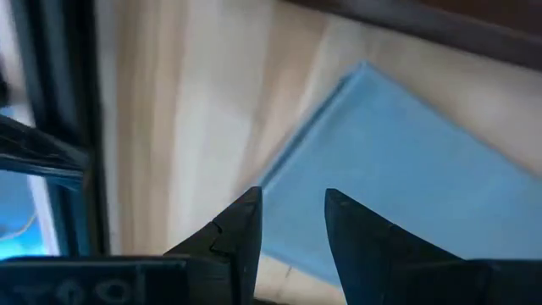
The napkin at (407,196) lies at roughly 13.9 cm from the camera.
Measured from the camera, the spot at pixel (350,195) is 14.3 cm away.
The napkin at (407,196) and the spot at pixel (58,157) are 16.3 cm apart.
Of the spot at pixel (361,234) and the spot at pixel (58,157), the more distant from the viewpoint is the spot at pixel (58,157).
